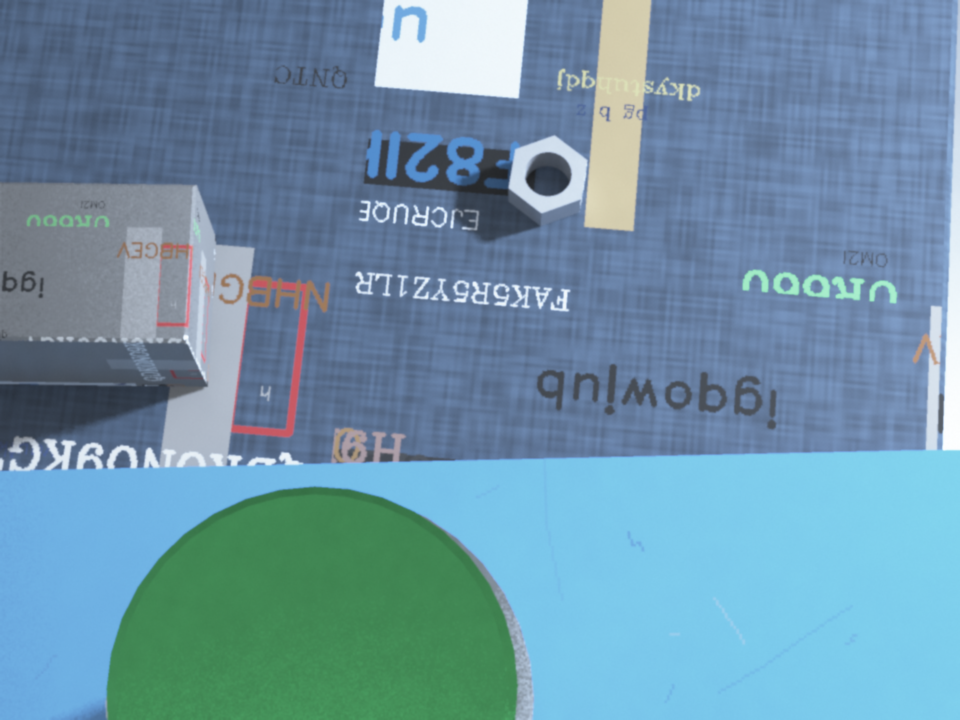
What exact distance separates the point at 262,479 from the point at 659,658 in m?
0.111

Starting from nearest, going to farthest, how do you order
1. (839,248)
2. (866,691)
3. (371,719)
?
(371,719) → (866,691) → (839,248)

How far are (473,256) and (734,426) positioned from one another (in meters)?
0.082

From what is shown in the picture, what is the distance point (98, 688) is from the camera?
0.541m

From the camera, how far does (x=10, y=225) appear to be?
536 millimetres

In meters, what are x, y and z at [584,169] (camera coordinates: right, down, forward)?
(0.028, -0.050, 0.572)

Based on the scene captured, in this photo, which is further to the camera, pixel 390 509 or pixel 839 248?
pixel 839 248

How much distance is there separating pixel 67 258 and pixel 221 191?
61 millimetres

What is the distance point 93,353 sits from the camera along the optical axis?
537 millimetres

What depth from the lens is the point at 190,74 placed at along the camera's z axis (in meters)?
0.591

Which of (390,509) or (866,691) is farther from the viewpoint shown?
(866,691)

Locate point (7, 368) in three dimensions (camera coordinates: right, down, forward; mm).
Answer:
(-120, 2, 552)

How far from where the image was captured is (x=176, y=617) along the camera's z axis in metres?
0.394

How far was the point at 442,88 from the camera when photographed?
0.589 metres

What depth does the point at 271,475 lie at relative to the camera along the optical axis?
0.556 m

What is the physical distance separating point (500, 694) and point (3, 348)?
0.199 m

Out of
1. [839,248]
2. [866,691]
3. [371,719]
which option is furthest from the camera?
[839,248]

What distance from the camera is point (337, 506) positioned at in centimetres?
39.9

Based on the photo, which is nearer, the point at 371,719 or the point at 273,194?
the point at 371,719

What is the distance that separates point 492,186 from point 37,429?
0.446 ft

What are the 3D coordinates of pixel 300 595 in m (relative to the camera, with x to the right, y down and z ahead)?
(-0.033, 0.043, 0.395)

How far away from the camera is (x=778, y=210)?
579 mm
